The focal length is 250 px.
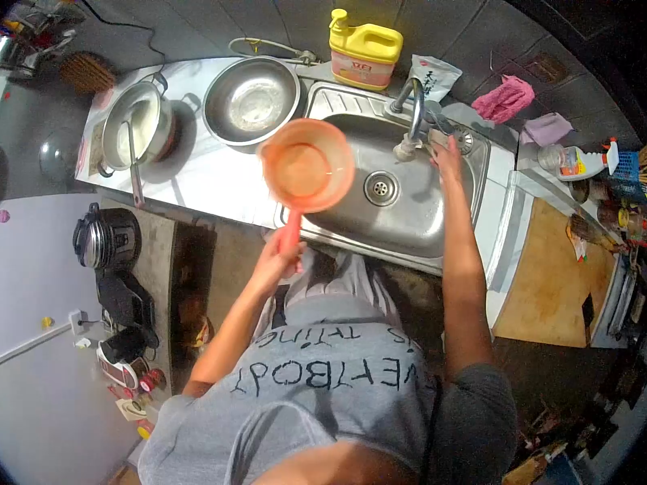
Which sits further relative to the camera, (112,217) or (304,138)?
(112,217)

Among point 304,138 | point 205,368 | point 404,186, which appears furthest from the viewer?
point 404,186

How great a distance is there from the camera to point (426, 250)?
726 millimetres

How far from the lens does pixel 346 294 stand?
1.560 feet

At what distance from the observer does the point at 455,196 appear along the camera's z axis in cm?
41.1

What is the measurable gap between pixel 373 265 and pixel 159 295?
1164 mm

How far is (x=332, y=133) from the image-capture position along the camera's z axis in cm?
45.0

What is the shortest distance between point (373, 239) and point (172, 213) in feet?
4.164

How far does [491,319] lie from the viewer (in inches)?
24.39

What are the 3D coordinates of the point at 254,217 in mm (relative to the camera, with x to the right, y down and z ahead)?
(-184, -68, 644)

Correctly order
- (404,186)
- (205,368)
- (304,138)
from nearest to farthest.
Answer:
(205,368), (304,138), (404,186)

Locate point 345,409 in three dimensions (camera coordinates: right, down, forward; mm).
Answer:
(21, 146, 183)

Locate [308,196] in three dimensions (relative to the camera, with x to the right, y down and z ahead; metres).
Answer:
(-0.031, -0.096, 0.513)

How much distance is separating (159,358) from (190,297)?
0.437 m

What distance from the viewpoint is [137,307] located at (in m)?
0.955

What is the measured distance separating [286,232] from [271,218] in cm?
21.8

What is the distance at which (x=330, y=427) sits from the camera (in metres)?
0.166

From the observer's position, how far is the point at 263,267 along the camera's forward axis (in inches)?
15.76

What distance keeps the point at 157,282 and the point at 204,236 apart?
45.3 centimetres

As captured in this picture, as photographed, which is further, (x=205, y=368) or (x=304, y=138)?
(x=304, y=138)

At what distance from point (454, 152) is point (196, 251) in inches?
54.27

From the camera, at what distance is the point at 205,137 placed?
0.615 m
